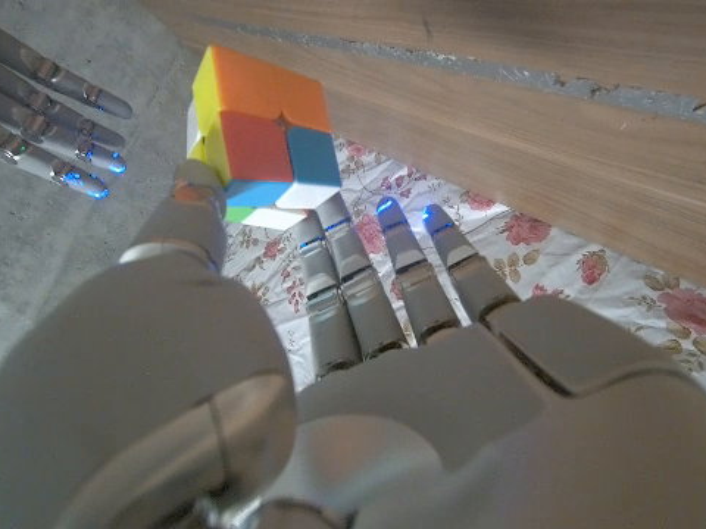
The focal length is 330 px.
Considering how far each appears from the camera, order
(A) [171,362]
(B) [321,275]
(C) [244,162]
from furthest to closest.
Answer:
(B) [321,275], (C) [244,162], (A) [171,362]

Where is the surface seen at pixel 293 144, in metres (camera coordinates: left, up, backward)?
(0.023, 0.043, -0.133)

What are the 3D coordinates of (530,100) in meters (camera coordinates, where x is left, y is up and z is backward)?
(-0.149, 0.126, -0.267)

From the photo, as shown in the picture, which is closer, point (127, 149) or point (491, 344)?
point (491, 344)

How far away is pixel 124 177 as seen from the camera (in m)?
0.843

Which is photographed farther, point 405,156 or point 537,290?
point 405,156

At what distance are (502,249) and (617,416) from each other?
0.465m

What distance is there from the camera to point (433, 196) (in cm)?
56.2

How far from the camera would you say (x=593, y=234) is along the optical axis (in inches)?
15.51

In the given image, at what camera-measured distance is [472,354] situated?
69 mm

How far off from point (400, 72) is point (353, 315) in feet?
1.025

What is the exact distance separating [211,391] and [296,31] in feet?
1.564

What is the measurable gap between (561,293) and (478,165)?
0.189 meters

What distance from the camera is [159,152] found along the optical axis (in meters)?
0.866

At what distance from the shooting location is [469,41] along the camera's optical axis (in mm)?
254

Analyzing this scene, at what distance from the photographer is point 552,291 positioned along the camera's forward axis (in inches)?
16.39

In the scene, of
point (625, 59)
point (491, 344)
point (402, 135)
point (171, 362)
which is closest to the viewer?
point (171, 362)

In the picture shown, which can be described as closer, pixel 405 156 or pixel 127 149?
pixel 405 156

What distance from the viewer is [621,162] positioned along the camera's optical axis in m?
0.259

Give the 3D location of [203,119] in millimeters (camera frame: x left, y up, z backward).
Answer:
(54, 49, -128)

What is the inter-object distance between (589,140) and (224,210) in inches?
11.58

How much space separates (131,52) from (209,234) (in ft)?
2.974

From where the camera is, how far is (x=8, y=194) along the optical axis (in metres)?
0.737
